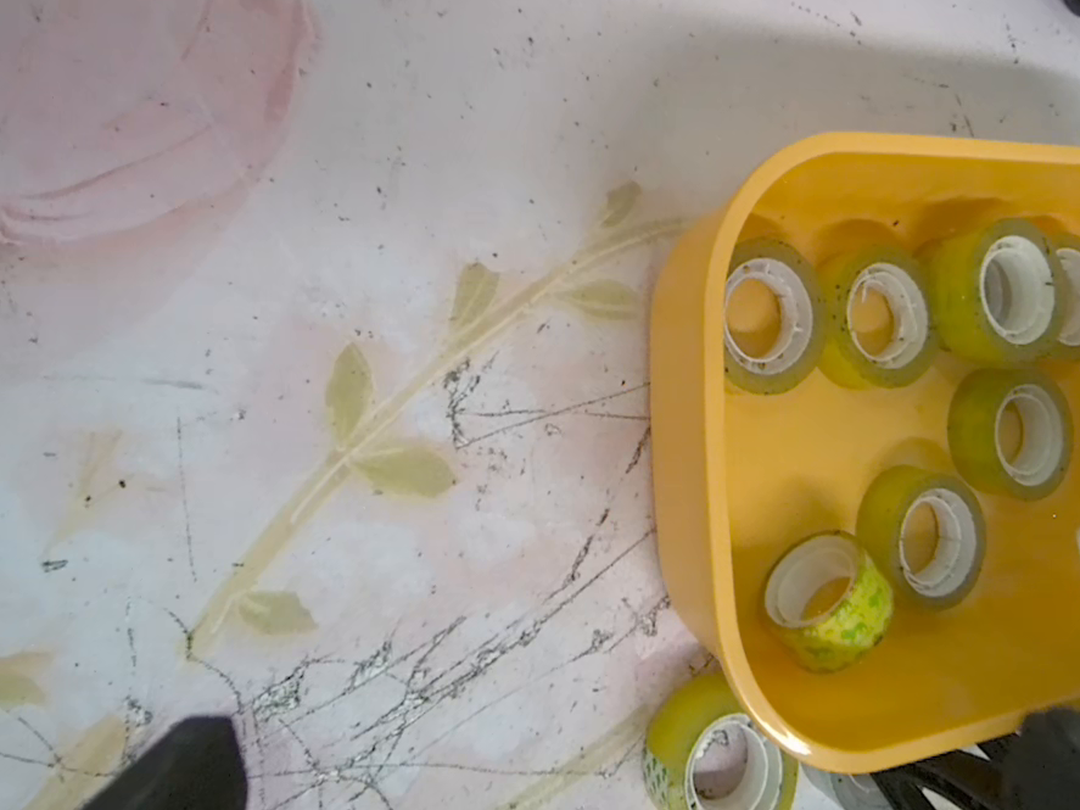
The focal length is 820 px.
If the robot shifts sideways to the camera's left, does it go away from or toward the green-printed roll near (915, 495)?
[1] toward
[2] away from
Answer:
[2]
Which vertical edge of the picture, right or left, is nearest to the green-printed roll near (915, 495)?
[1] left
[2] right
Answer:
[2]
